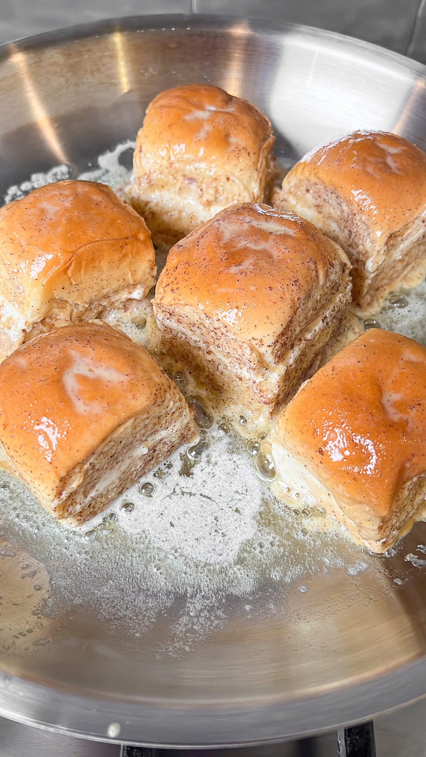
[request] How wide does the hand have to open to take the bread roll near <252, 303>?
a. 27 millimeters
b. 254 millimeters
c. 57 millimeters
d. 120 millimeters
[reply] c
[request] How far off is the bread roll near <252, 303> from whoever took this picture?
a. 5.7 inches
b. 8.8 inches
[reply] b
